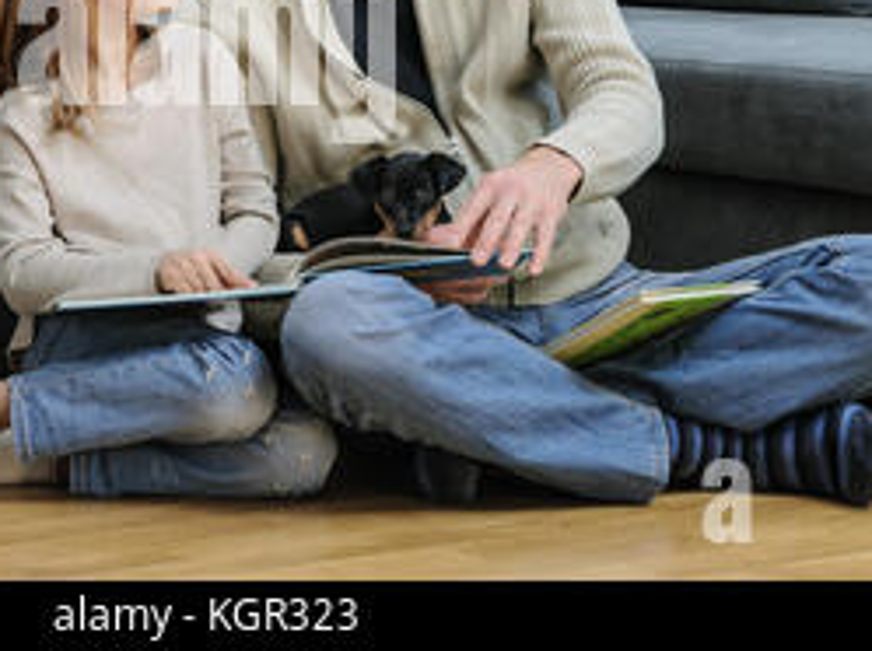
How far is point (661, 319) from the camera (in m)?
1.88
